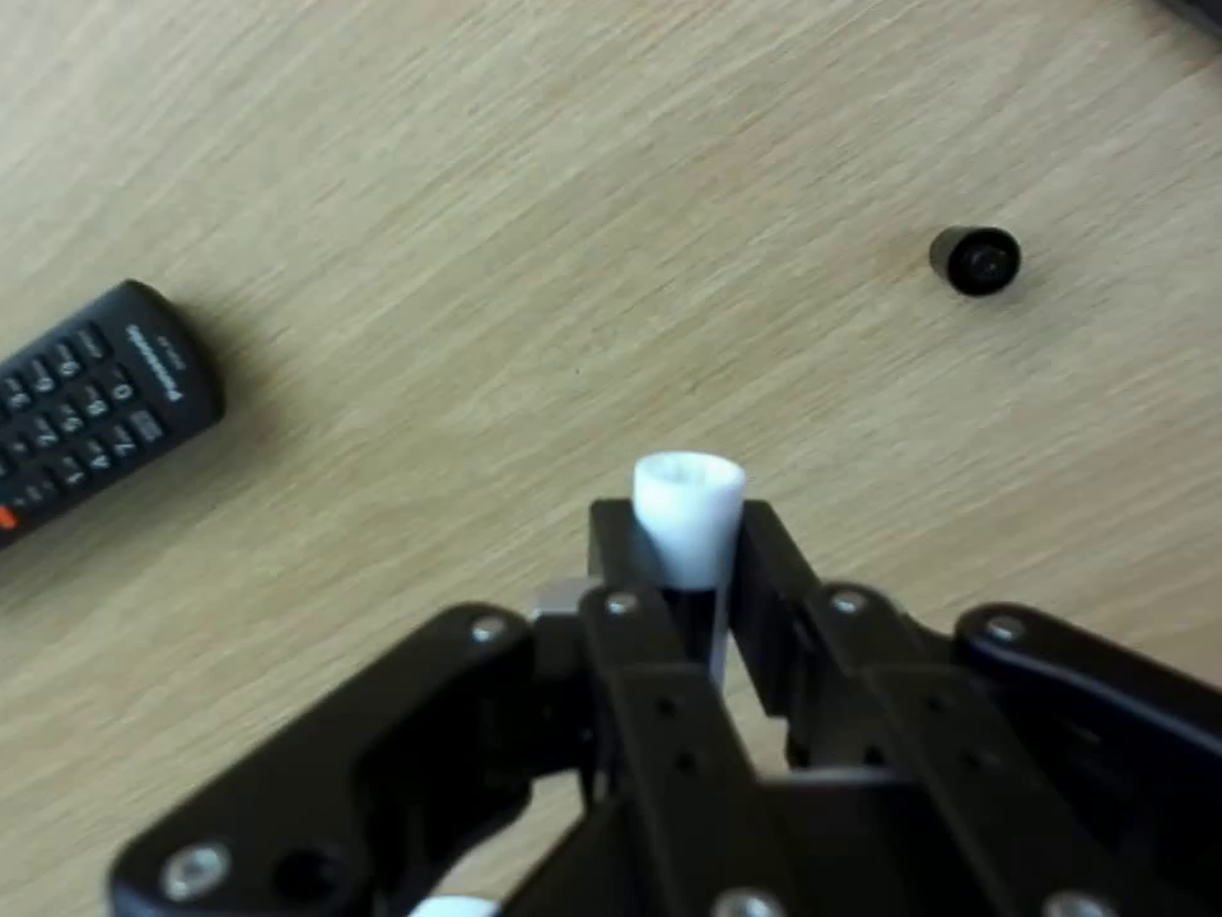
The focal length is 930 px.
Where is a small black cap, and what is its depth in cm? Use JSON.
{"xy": [975, 259], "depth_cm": 24.0}
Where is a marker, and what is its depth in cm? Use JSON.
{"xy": [689, 522], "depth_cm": 15.2}
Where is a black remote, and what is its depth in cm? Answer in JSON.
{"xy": [12, 445], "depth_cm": 29.6}
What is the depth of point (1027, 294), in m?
0.27
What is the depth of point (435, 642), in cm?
11.7
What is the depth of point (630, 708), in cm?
9.7
